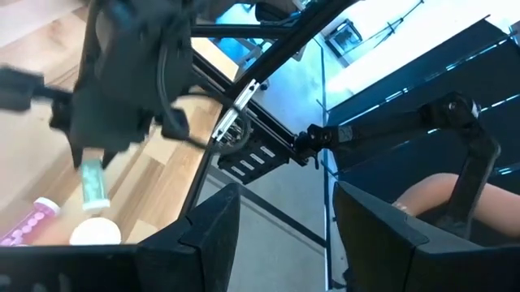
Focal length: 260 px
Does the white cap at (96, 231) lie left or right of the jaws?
Hmm, left.

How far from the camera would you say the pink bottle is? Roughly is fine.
Around 27 centimeters.

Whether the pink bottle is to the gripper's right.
nope

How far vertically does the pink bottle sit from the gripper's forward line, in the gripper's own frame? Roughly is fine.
Looks like 12 centimeters down.

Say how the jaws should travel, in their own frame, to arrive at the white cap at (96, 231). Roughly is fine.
Move 18 centimeters left, 12 centimeters down and 13 centimeters forward.

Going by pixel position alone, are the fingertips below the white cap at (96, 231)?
Nope.

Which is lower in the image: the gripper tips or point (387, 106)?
In the image, the gripper tips appear lower than point (387, 106).

